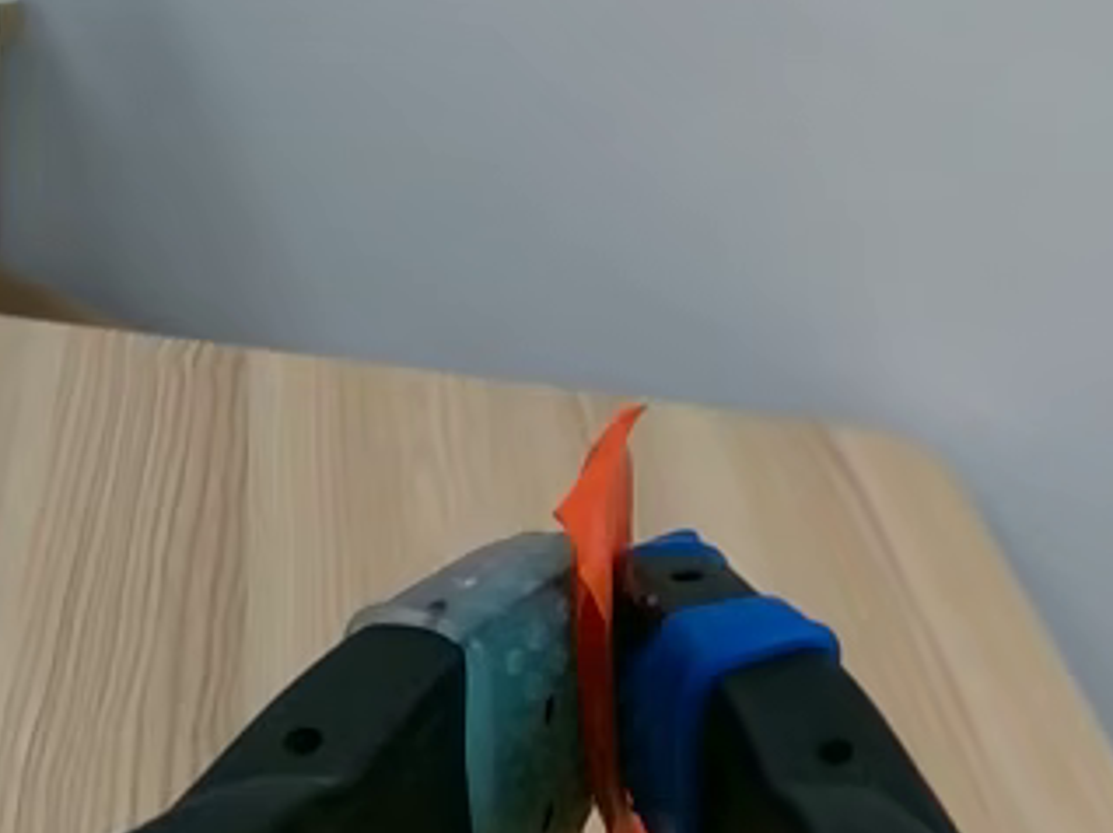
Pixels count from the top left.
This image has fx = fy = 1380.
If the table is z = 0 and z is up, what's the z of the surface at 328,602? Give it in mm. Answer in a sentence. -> Its height is 0 mm.
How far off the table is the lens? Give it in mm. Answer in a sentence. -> The camera is at 397 mm.
